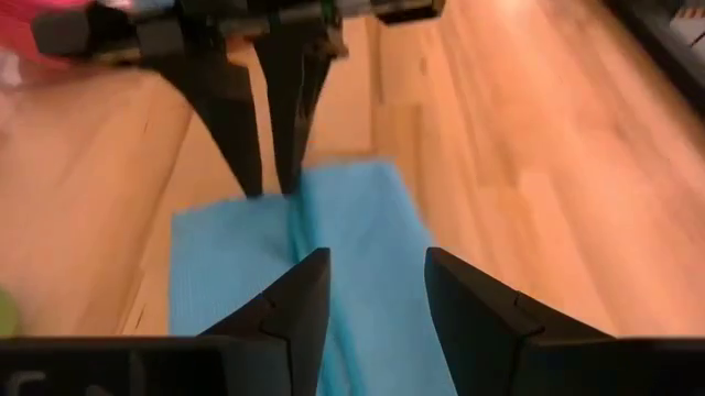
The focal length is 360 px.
the towel at (364, 237) less than 200 mm from the end effector fingertips
Yes.
